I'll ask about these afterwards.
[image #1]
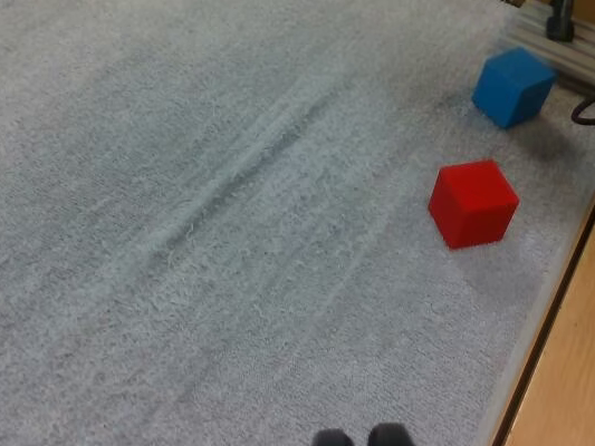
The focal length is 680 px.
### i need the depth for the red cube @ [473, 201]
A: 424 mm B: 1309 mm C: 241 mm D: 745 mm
A

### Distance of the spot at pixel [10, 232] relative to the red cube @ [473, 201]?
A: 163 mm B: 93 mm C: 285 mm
C

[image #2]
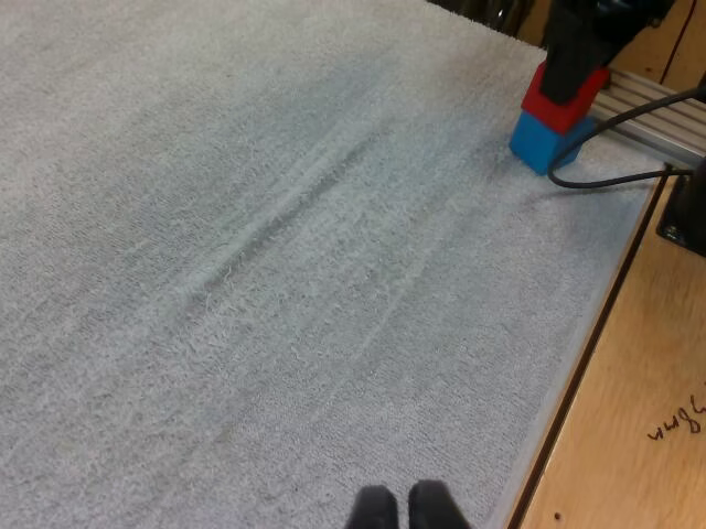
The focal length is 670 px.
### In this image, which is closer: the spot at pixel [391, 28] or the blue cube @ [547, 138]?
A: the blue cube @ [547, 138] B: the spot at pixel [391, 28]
A

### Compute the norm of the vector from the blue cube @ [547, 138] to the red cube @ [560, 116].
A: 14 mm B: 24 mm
B

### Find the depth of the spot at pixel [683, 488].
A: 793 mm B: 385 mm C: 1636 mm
B

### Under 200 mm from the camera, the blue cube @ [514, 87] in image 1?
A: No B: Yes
A

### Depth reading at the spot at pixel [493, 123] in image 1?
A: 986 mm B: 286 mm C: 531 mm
C

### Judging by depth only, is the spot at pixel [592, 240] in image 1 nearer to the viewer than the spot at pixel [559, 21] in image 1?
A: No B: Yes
B

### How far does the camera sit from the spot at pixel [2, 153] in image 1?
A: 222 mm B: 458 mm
B

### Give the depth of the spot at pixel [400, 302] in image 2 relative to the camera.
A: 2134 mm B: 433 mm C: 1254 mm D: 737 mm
B

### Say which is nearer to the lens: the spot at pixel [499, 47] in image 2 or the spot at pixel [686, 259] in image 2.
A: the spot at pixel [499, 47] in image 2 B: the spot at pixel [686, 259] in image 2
B

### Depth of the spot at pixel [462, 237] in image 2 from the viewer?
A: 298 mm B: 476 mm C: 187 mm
B

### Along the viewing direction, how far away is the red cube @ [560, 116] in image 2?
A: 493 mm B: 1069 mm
A

